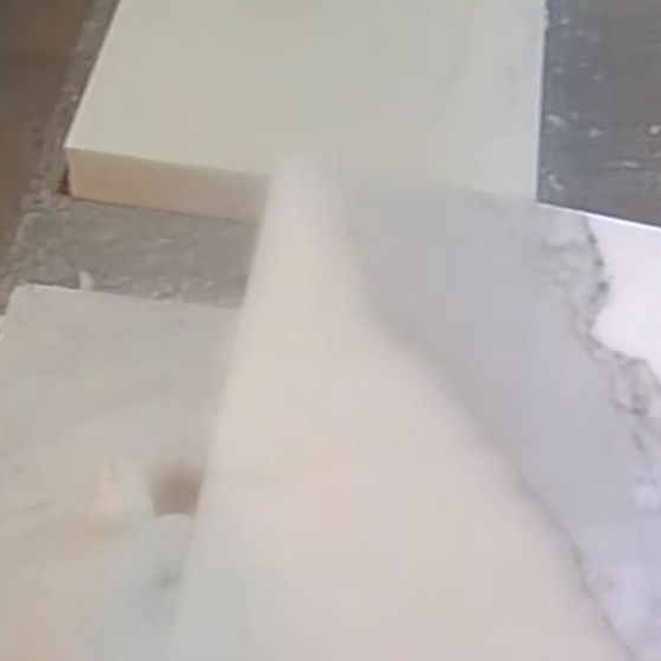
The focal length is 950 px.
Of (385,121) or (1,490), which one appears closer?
(1,490)

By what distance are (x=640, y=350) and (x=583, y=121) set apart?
0.403 meters

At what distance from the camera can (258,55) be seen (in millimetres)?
665

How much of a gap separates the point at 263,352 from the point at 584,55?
50.8 cm

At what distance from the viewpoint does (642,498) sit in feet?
1.119

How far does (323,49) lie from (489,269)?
36.7cm

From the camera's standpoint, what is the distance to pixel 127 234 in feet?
2.079

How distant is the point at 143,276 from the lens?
2.012ft

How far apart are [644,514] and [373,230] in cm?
14.3

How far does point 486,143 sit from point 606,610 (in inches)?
14.39

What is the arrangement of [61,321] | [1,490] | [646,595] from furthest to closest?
[61,321] > [1,490] > [646,595]

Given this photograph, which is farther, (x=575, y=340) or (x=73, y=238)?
(x=73, y=238)

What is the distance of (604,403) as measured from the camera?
34.5 cm

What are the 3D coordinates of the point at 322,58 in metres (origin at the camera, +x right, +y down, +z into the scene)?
(-0.005, -0.185, 0.668)

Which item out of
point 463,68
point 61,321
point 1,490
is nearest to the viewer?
point 1,490

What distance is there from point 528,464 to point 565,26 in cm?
52.6

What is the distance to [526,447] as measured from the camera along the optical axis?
13.68 inches

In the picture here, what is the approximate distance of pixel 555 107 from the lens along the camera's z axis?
2.348ft

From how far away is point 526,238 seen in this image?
1.161 feet

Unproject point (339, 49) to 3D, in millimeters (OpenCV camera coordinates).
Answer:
(6, -193, 673)

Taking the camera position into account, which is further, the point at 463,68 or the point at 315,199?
the point at 463,68

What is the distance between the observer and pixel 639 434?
34.3cm

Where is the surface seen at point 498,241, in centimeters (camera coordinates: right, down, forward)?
(6.2, -3.2, 35.5)
